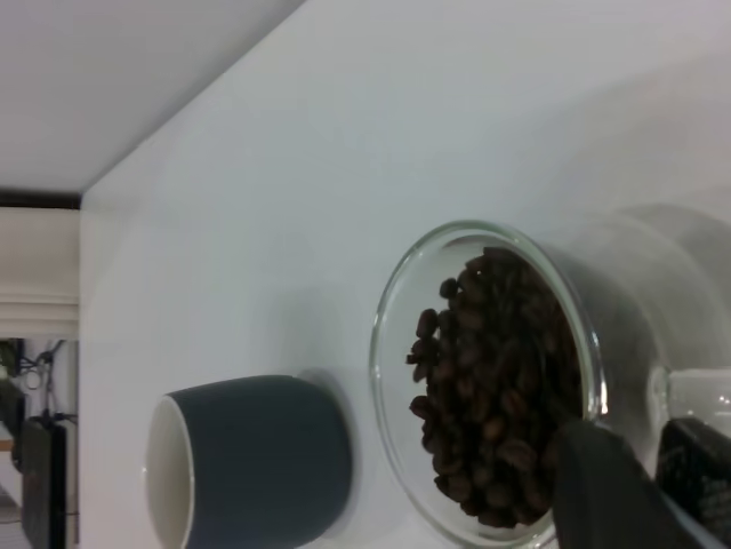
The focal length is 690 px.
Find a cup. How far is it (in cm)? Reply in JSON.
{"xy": [249, 463], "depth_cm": 33.5}
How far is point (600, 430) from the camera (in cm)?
11.8
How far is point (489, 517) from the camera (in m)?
0.191
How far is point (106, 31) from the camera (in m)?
0.477
